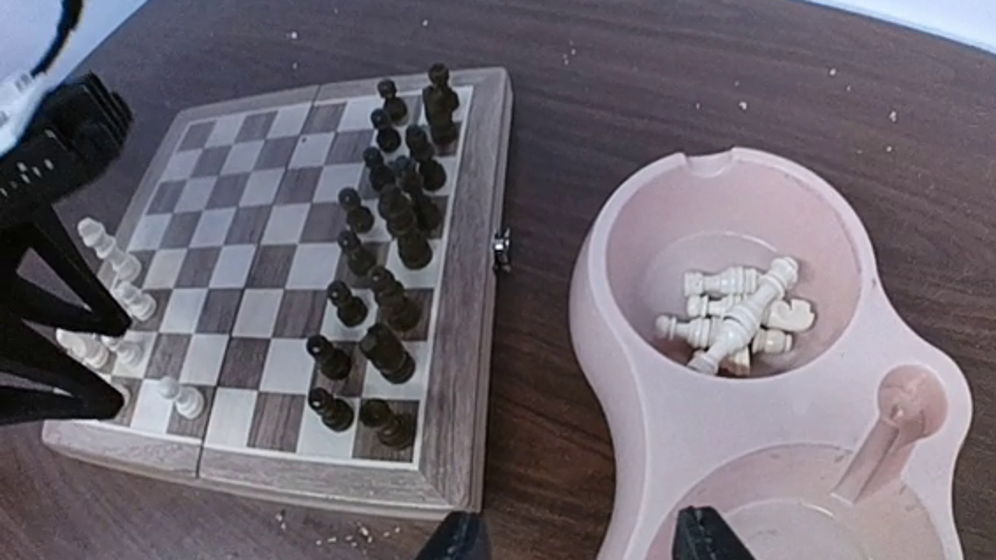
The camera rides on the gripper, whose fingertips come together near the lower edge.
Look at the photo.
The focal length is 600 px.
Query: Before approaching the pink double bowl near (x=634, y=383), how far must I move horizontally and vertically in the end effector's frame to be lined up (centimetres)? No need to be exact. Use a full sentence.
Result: To center the pink double bowl near (x=634, y=383) on the tool axis, the gripper moves 2 centimetres right and 7 centimetres down.
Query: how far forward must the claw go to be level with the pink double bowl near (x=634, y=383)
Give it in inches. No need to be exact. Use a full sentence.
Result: The forward distance from the fingertips along the approach axis to the pink double bowl near (x=634, y=383) is 5 inches.
